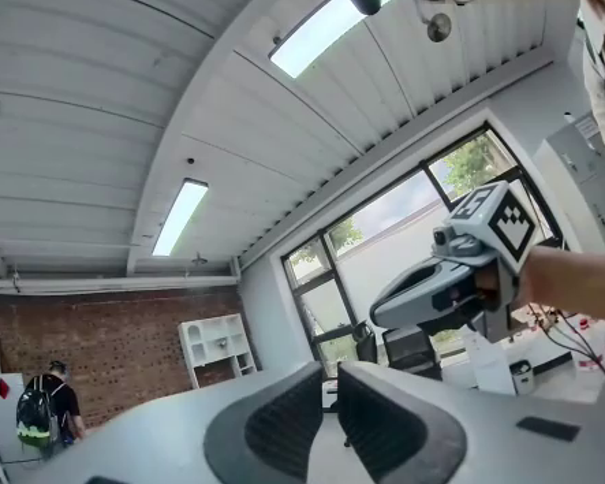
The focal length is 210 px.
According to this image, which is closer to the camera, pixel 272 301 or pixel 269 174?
pixel 269 174

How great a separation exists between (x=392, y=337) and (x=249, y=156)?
2.332m

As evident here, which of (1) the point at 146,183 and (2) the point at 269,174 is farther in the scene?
(2) the point at 269,174

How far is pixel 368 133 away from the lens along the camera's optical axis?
202.1 centimetres

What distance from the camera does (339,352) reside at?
2815 millimetres

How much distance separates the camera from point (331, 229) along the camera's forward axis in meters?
3.043

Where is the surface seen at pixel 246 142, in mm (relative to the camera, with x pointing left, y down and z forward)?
(500, -871, 1736)

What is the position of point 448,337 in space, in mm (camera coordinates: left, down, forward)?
(-1670, 1086, 1878)

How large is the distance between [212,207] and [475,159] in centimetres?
311.7

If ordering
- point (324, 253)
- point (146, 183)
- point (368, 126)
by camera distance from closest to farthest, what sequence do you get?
point (146, 183), point (368, 126), point (324, 253)

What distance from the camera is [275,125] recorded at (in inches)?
65.28

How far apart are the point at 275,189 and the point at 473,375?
2944 mm

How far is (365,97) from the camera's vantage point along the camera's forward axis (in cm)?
160.2

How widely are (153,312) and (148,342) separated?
453 mm

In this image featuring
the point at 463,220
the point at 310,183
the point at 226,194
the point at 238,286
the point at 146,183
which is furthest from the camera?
the point at 238,286

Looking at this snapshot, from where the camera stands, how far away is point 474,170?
6.070ft

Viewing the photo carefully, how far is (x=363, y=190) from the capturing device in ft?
8.131

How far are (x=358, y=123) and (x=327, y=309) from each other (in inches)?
98.37

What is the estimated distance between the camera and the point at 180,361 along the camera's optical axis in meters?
2.593

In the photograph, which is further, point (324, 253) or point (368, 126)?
point (324, 253)

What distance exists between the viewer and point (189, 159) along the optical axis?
165.9cm

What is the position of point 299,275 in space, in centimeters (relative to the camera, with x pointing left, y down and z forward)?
(5.0, 55.5, 339.1)

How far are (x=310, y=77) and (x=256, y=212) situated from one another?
177.1cm
